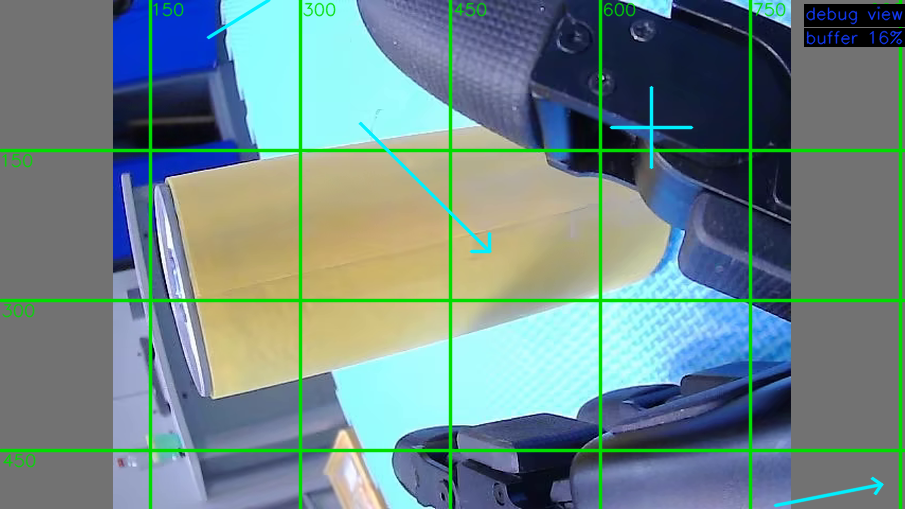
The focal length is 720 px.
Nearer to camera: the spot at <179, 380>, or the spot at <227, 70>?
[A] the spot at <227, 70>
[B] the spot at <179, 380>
[B]
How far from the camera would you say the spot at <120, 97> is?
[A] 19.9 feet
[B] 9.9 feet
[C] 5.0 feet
[B]
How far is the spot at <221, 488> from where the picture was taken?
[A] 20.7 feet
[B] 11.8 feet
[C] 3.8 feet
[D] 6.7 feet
[D]
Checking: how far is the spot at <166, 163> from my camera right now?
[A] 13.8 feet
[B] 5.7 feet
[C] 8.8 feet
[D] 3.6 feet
[C]
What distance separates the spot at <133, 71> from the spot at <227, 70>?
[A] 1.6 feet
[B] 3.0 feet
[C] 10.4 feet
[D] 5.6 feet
[A]
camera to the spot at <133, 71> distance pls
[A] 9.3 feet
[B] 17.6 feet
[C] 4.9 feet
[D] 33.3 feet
[A]
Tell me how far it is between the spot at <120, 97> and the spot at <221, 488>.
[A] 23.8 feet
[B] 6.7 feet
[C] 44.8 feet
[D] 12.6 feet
[B]
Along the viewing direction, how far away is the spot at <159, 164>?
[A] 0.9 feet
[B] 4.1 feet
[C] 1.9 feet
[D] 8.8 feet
[D]
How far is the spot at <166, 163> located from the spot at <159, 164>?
0.1 feet
